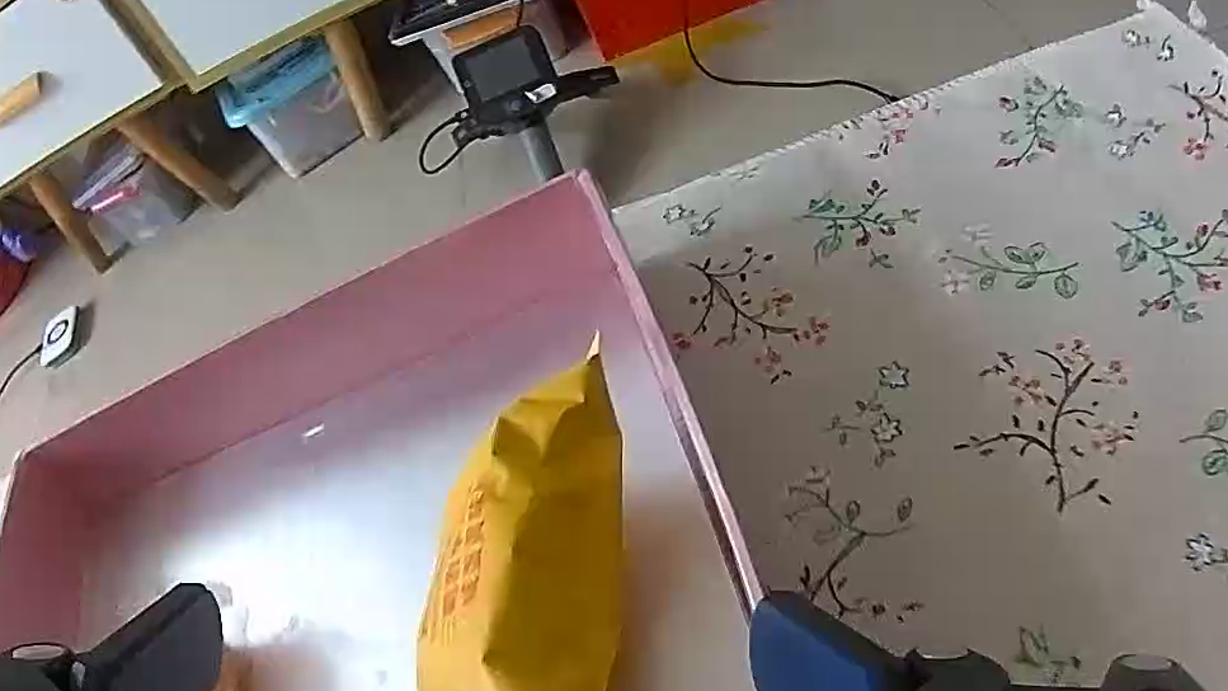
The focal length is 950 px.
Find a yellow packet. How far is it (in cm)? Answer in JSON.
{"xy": [518, 639], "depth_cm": 19.3}
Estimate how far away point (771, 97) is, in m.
0.859
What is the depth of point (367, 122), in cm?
108.4
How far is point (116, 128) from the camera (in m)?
1.100
